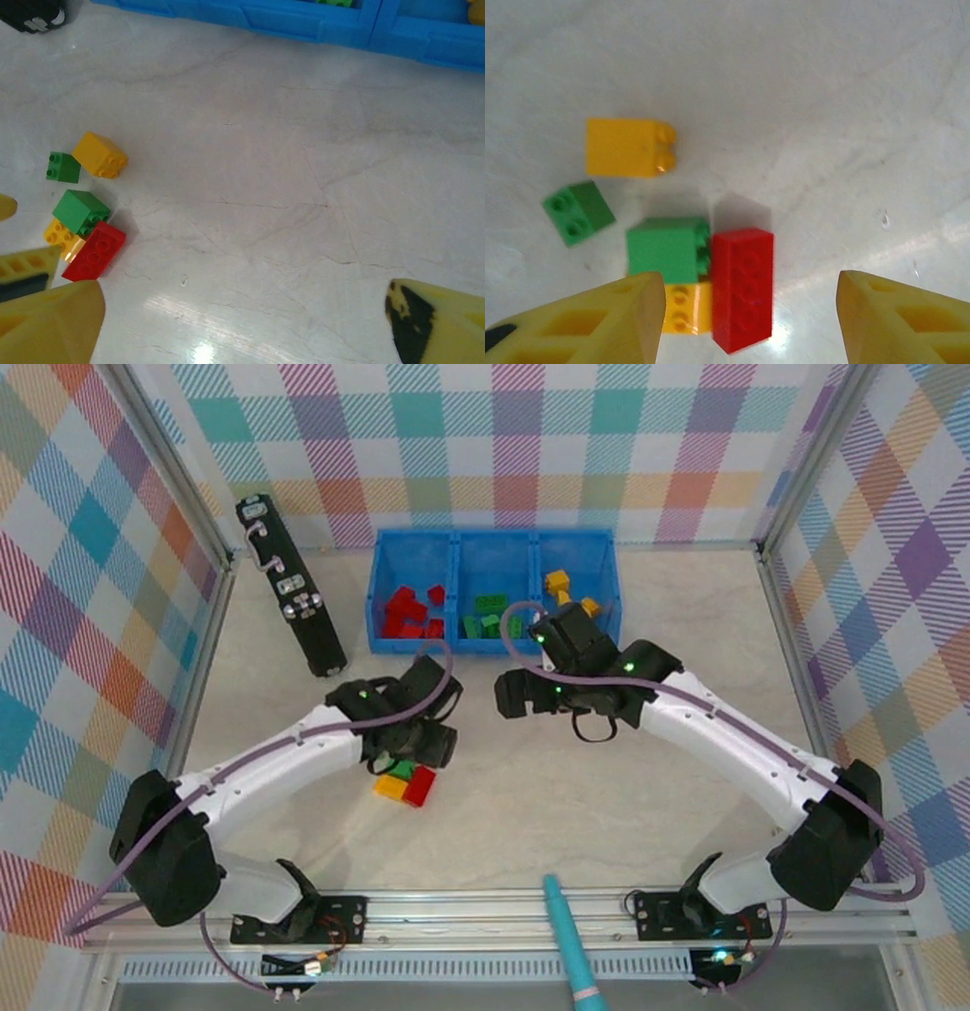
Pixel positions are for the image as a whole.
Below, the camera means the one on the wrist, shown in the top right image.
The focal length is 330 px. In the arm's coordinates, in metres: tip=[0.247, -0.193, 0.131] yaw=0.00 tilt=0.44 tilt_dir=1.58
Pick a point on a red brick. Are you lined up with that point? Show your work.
Red brick: at (742, 287)
Going straight down, the gripper lands at: (749, 217)
Offset right in the image ≈ -0.005 m
Offset up in the image ≈ -0.035 m
Image right, in the arm's axes = (cos(yaw), sin(yaw)) = (cos(0.00), sin(0.00)) = (1.000, 0.000)
Image up, in the arm's axes = (-sin(yaw), cos(yaw)) = (0.000, 1.000)
Move = offset right × image right + offset up × image up = -0.005 × (1.000, 0.000) + (-0.035) × (0.000, 1.000) = (-0.005, -0.035) m
Goal = tip + move = (0.247, -0.193) + (-0.005, -0.035) = (0.242, -0.228) m
Distance to move = √((-0.005)² + (-0.035)²) = 0.035 m
Lined up (within 0.02 m)? 0.035 ≥ 0.02, so no
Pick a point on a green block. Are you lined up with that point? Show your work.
Green block: at (666, 249)
Going straight down, the gripper lands at: (749, 217)
Offset right in the image ≈ -0.045 m
Offset up in the image ≈ -0.012 m
Image right, in the arm's axes = (cos(yaw), sin(yaw)) = (cos(0.00), sin(0.00)) = (1.000, 0.000)
Image up, in the arm's axes = (-sin(yaw), cos(yaw)) = (0.000, 1.000)
Move = offset right × image right + offset up × image up = -0.045 × (1.000, 0.000) + (-0.012) × (0.000, 1.000) = (-0.045, -0.012) m
Goal = tip + move = (0.247, -0.193) + (-0.045, -0.012) = (0.202, -0.205) m
Distance to move = √((-0.045)² + (-0.012)²) = 0.047 m
Lined up (within 0.02 m)? 0.047 ≥ 0.02, so no
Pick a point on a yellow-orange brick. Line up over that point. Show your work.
Yellow-orange brick: at (627, 148)
Going straight down, the gripper lands at: (749, 217)
Offset right in the image ≈ -0.065 m
Offset up in the image ≈ 0.044 m
Image right, in the arm's axes = (cos(yaw), sin(yaw)) = (cos(0.00), sin(0.00)) = (1.000, 0.000)
Image up, in the arm's axes = (-sin(yaw), cos(yaw)) = (0.000, 1.000)
Move = offset right × image right + offset up × image up = -0.065 × (1.000, 0.000) + 0.044 × (0.000, 1.000) = (-0.065, 0.044) m
Goal = tip + move = (0.247, -0.193) + (-0.065, 0.044) = (0.182, -0.149) m
Distance to move = √((-0.065)² + 0.044²) = 0.078 m
Lined up already (within 0.02 m)? 0.078 ≥ 0.02, so no
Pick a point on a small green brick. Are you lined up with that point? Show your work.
Small green brick: at (577, 212)
Going straight down, the gripper lands at: (749, 217)
Offset right in the image ≈ -0.097 m
Offset up in the image ≈ 0.009 m
Image right, in the arm's axes = (cos(yaw), sin(yaw)) = (cos(0.00), sin(0.00)) = (1.000, 0.000)
Image up, in the arm's axes = (-sin(yaw), cos(yaw)) = (0.000, 1.000)
Move = offset right × image right + offset up × image up = -0.097 × (1.000, 0.000) + 0.009 × (0.000, 1.000) = (-0.097, 0.009) m
Goal = tip + move = (0.247, -0.193) + (-0.097, 0.009) = (0.150, -0.184) m
Distance to move = √((-0.097)² + 0.009²) = 0.097 m
Lined up (within 0.02 m)? 0.097 ≥ 0.02, so no
